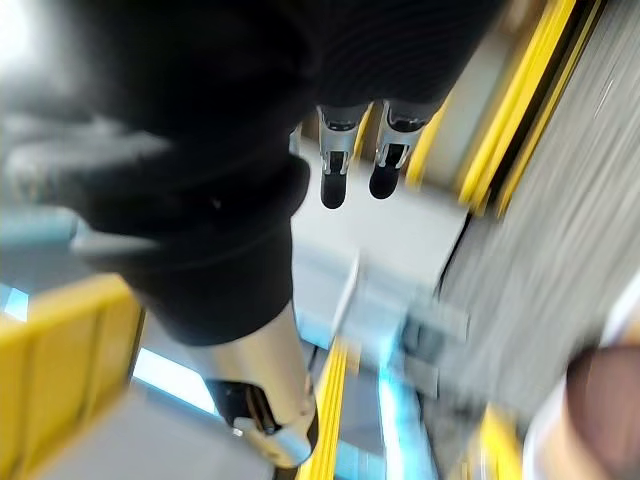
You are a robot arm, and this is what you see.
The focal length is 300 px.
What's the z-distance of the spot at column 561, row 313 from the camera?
It's about 93.7 cm away.
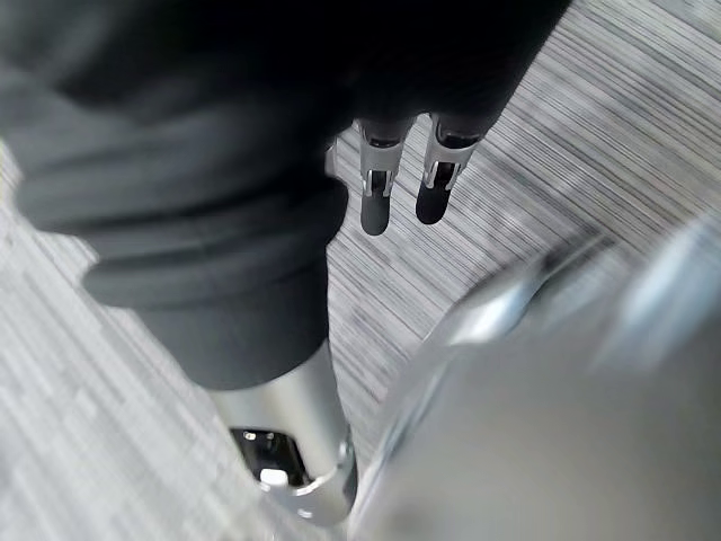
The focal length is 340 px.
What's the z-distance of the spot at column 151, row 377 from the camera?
It's about 71.5 cm away.
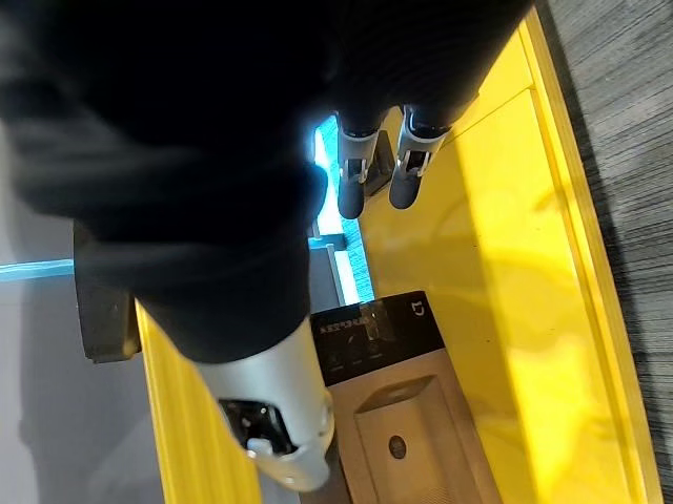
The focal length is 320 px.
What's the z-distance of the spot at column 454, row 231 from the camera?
It's about 48.5 cm away.
